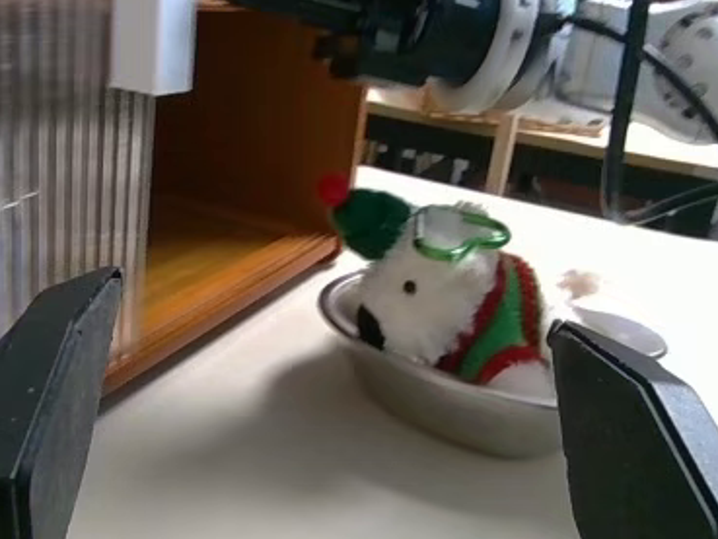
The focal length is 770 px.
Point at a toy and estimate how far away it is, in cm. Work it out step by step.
Pixel: (454, 304)
Edge pixels: (412, 358), (469, 205)
Span in pixels = √((469 - 412)² + (358 - 205)²) = 163 px
Physical span ≈ 7.2 cm
Depth = focal length · physical span / span in pixels = 770 · 7.2 / 163 = 34.0 cm
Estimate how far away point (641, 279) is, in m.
0.583
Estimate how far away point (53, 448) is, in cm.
7.5
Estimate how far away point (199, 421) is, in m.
0.341
